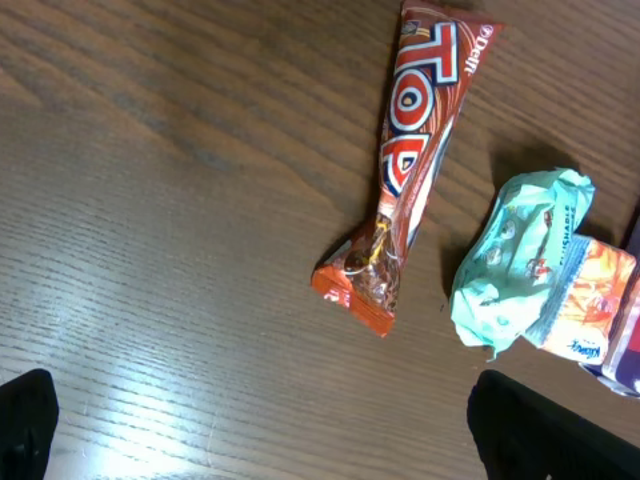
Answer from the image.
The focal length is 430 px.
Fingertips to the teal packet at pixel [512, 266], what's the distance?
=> 20.4 cm
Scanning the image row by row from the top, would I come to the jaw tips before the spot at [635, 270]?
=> no
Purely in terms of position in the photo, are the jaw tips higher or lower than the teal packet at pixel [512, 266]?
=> lower
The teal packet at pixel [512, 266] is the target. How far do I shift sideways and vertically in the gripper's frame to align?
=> right: 14.1 cm and down: 4.7 cm
